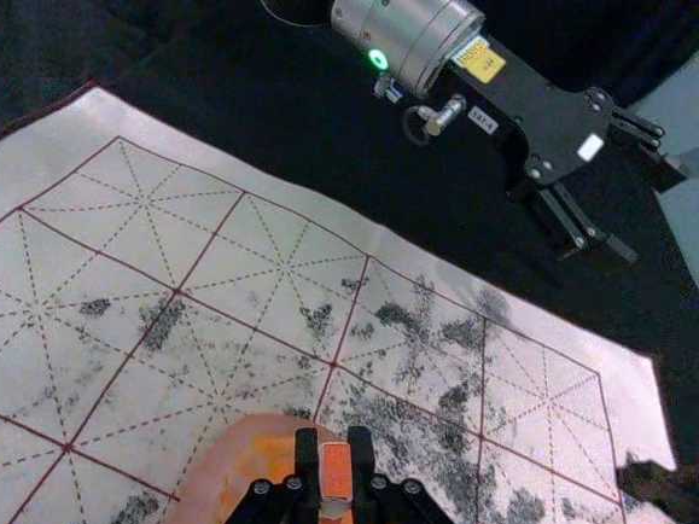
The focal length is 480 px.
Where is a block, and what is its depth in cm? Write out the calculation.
Position in the image: (337, 470)
Edges: (335, 442), (337, 518)
Size in the image = √((337 - 335)² + (518 - 442)²) = 76 px
Actual size ≈ 2.4 cm
Distance from the camera = focal length · actual size / size in the image = 480 · 2.4 / 76 = 15.2 cm
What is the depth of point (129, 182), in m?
0.309
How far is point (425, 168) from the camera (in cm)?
44.6
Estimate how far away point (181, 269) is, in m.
0.281
